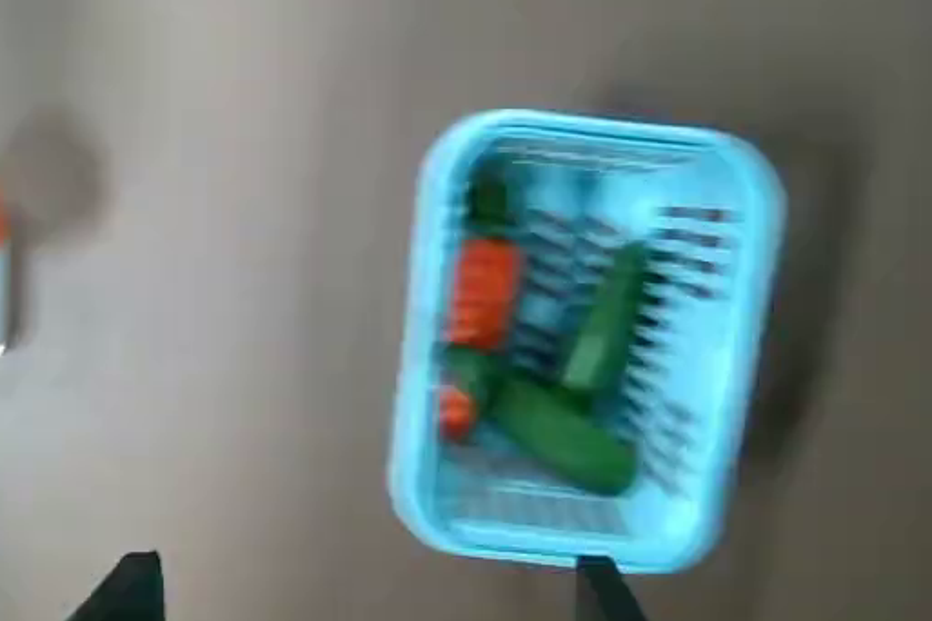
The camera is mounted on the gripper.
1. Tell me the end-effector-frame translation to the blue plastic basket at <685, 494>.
right by 7.2 in, down by 3.7 in, forward by 11.2 in
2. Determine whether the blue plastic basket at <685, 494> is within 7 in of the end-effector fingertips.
no
